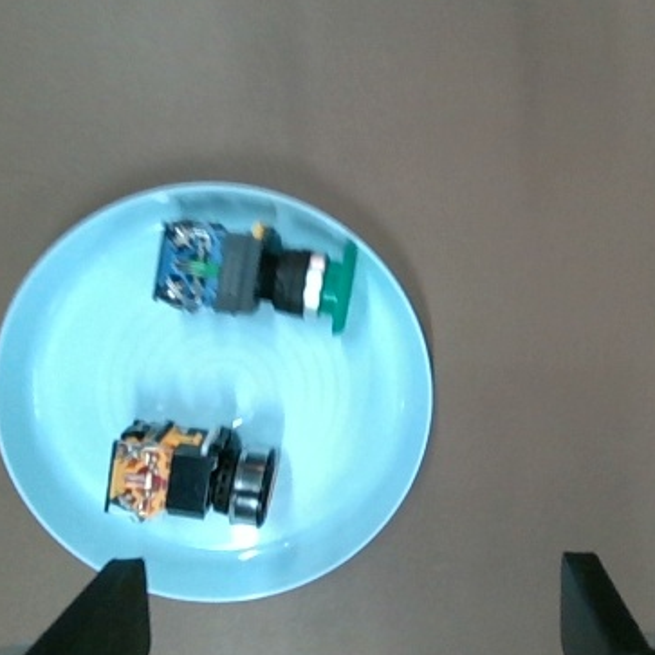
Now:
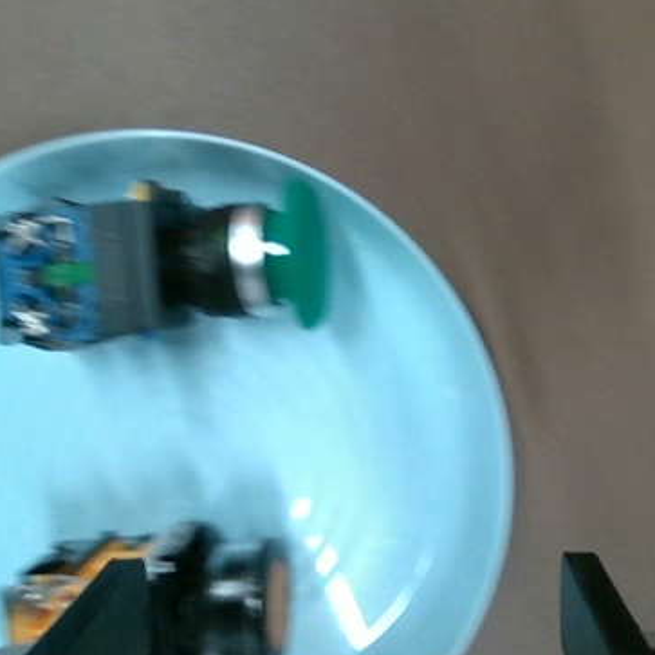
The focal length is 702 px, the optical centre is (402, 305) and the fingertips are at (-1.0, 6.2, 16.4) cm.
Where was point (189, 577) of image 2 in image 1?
[226, 460]
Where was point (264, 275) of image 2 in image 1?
[318, 299]
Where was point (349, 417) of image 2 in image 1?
[337, 389]
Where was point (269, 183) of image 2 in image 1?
[332, 241]
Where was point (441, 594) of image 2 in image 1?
[361, 506]
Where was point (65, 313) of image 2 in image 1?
[194, 291]
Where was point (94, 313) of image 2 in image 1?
[213, 296]
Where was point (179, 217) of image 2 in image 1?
[277, 250]
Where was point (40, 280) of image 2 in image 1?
[184, 268]
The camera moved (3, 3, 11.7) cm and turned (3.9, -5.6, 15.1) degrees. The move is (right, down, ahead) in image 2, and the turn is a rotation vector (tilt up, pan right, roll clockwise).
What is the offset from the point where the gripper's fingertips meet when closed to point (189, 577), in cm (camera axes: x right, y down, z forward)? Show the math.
In image 1: (226, 460)
Lens distortion: small
Corrected for the turn = (226, 460) rotated by (-3.9, 5.6, -15.1) degrees = (346, 539)
Parallax in x = 346 - 189 = 157 px
Pixels from centre = 346 - 402 = -56 px
Depth = (focal length · move right - pixels from centre · move ahead) / parallax = (702 · 3 - (-56) · 11.7) / 157 = (2106 - (-655.2)) / 157 = 2761.2 / 157 = 17.6 cm
Right of the camera = (x - centre x) · depth / focal length = (189 - 402) · 17.6 / 702 = -5.3 cm
Down from the camera = (y - centre y) · depth / focal length = (577 - 305) · 17.6 / 702 = 6.8 cm
Offset = (right, down, depth) - fingertips = (-5.3, 6.8, 17.6) - (-1.0, 6.2, 16.4) = (-4.3, 0.6, 1.2) cm
Between the fingers? maybe
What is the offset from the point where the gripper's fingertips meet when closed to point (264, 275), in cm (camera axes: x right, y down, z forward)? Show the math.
In image 1: (318, 299)
Lens distortion: small
Corrected for the turn = (318, 299) rotated by (-3.9, 5.6, -15.1) degrees = (394, 359)
Parallax in x = 394 - 264 = 130 px
Pixels from centre = 394 - 402 = -8 px
Depth = (focal length · move right - pixels from centre · move ahead) / parallax = (702 · 3 - (-8) · 11.7) / 130 = (2106 - (-93.6)) / 130 = 2199.6 / 130 = 16.9 cm
Right of the camera = (x - centre x) · depth / focal length = (264 - 402) · 16.9 / 702 = -3.3 cm
Down from the camera = (y - centre y) · depth / focal length = (275 - 305) · 16.9 / 702 = -0.7 cm
Offset = (right, down, depth) - fingertips = (-3.3, -0.7, 16.9) - (-1.0, 6.2, 16.4) = (-2.3, -6.9, 0.5) cm
Between the fingers? no
